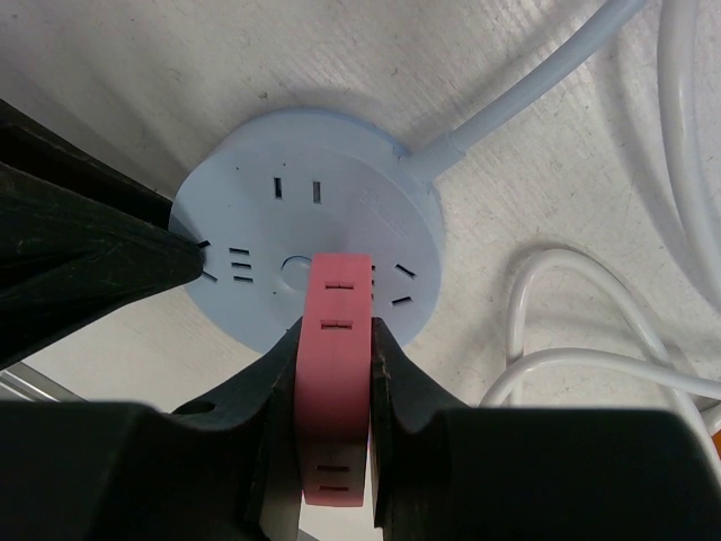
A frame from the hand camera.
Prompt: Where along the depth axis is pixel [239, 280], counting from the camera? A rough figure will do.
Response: 17 centimetres

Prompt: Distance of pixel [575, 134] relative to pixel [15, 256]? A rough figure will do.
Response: 17 centimetres

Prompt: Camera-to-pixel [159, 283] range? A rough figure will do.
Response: 15 centimetres

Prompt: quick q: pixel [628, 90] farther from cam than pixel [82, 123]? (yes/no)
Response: No

